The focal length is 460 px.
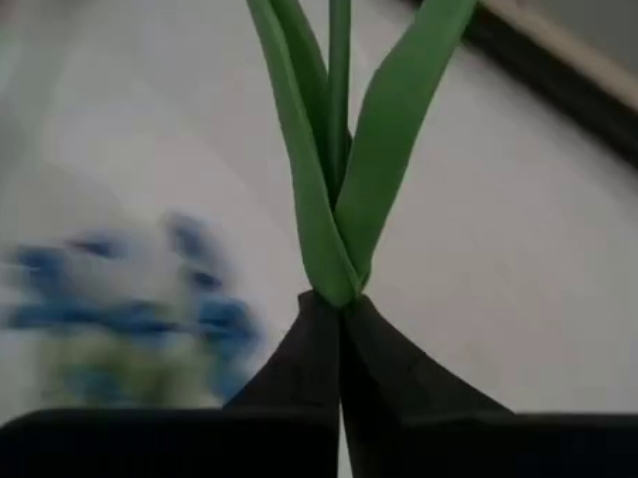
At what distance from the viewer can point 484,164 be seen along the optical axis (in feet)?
0.903

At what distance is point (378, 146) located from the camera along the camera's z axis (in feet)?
0.300

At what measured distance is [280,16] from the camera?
0.096 metres

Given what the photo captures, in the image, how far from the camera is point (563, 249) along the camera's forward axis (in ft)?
0.845

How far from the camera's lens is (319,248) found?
9.7cm

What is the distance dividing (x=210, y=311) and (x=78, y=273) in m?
0.102

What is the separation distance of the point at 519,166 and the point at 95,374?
0.289 metres

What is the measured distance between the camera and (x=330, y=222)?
9.5 cm

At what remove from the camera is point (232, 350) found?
10.83 inches

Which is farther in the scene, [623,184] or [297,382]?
[623,184]

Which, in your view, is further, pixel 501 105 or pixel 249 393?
pixel 501 105

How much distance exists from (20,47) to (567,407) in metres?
0.462

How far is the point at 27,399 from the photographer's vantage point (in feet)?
0.951

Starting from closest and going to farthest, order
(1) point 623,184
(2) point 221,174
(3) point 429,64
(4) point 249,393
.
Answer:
1. (4) point 249,393
2. (3) point 429,64
3. (1) point 623,184
4. (2) point 221,174

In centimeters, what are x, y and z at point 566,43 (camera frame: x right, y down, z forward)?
(14.4, -11.4, 27.4)

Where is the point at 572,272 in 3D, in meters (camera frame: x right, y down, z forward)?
(0.136, 0.018, 0.254)

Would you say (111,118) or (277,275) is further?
(111,118)

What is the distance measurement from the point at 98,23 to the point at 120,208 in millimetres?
160

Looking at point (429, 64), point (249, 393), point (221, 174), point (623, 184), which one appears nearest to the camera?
point (249, 393)

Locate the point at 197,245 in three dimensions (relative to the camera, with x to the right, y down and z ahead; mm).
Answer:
(-80, 4, 296)

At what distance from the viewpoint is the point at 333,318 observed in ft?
0.298

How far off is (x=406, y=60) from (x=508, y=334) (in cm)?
20.4

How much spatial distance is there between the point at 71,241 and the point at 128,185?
56 millimetres
